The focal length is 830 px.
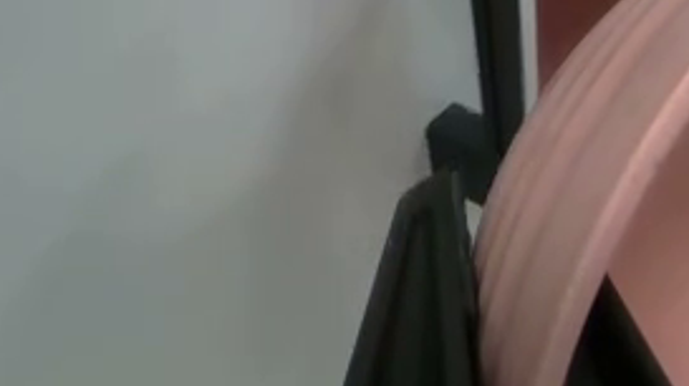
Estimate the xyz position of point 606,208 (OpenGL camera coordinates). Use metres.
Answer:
(0.025, -0.001, -0.076)

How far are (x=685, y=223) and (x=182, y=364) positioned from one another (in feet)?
0.362

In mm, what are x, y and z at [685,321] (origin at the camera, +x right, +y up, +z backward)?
(60, -23, -141)

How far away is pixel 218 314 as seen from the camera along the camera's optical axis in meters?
0.186

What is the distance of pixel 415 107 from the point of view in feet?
0.652

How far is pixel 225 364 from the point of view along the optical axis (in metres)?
0.194

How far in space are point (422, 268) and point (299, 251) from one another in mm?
92

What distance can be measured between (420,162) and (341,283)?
3.6 centimetres

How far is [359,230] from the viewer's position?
0.204m

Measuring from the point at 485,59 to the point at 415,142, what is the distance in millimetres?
32

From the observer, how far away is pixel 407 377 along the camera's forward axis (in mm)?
92

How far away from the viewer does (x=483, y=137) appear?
0.200 meters

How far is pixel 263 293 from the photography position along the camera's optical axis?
19.2 centimetres

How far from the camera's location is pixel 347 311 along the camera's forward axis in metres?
0.216

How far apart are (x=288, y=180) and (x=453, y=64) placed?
0.050 meters

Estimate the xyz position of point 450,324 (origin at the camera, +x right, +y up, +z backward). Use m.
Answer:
(0.012, -0.015, -0.093)

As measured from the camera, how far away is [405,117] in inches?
7.76
